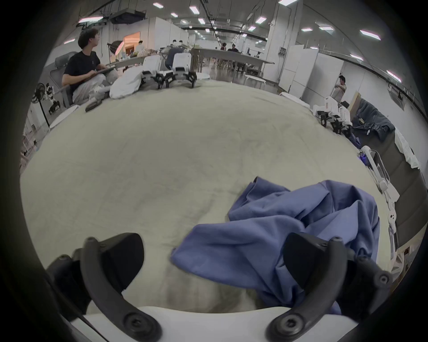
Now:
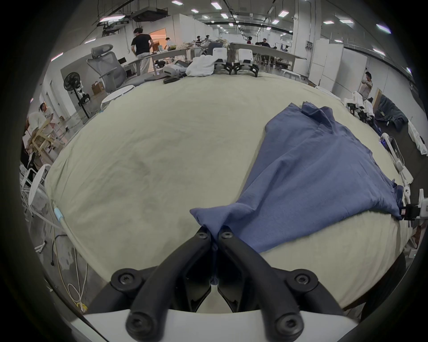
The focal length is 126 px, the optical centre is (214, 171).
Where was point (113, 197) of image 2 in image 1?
out of view
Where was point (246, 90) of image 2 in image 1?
[143, 119]
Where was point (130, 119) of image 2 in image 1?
[36, 178]
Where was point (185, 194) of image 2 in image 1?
out of view
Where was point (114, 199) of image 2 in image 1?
out of view
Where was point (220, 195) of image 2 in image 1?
out of view
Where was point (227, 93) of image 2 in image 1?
[110, 133]
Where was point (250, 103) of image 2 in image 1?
[117, 154]
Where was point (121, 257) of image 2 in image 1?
out of view
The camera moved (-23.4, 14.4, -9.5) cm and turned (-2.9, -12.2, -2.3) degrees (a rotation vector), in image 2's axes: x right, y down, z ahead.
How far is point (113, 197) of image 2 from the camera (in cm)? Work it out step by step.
Match in image 1: out of view, so can't triangulate
Estimated depth ~ 14.5 cm
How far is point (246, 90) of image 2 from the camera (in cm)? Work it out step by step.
Match in image 1: (143, 119)
Lens distortion: too large to triangulate
Estimated depth ~ 39.3 cm
